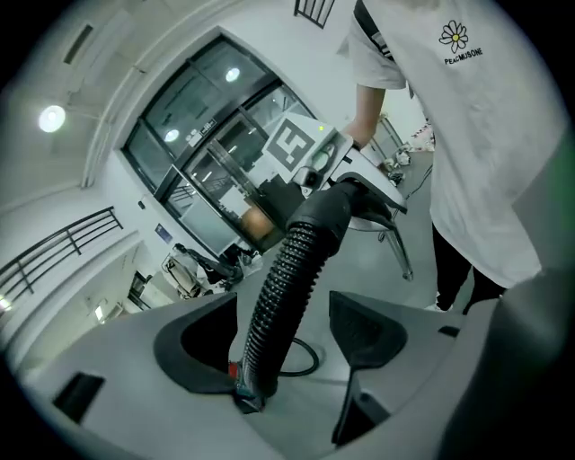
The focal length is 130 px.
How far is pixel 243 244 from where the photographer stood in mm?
3204

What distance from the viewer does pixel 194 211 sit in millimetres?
2747

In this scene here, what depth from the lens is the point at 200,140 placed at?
6.843 ft

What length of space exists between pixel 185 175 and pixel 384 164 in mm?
3972

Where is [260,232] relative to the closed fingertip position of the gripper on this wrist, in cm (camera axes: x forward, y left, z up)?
(289.6, 56.4, -4.6)

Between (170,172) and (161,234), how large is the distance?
56.48 inches

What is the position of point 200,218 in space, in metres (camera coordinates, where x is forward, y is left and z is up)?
(2.825, 1.948, 0.207)

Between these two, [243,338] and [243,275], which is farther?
[243,275]

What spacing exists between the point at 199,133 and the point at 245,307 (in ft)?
10.71

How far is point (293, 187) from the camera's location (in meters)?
2.68

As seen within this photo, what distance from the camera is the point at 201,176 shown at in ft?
7.97

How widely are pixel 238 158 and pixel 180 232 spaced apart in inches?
82.08

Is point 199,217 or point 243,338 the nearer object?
point 243,338

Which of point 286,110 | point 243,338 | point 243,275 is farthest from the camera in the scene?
point 243,275

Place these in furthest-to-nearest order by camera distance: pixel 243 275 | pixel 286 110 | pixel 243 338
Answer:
pixel 243 275, pixel 286 110, pixel 243 338

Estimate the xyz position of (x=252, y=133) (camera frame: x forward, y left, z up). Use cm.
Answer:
(221.9, 61.7, 177.2)

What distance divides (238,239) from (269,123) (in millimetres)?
2548

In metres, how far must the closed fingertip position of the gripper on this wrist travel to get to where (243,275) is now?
3.09

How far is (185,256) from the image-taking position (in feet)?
8.03

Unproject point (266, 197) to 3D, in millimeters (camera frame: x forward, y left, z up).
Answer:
(2707, 395, 622)

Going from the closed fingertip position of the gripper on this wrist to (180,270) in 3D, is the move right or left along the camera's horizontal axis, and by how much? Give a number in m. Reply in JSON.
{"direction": "left", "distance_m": 2.219}

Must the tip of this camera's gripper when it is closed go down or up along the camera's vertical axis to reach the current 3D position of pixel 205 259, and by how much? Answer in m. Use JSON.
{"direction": "down", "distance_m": 0.628}

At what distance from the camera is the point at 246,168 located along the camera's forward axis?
2465 mm

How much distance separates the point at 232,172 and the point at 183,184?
122.6 centimetres

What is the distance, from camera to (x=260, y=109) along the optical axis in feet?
6.75

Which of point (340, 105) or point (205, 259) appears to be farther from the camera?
point (205, 259)

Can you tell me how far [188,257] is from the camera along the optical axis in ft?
8.15
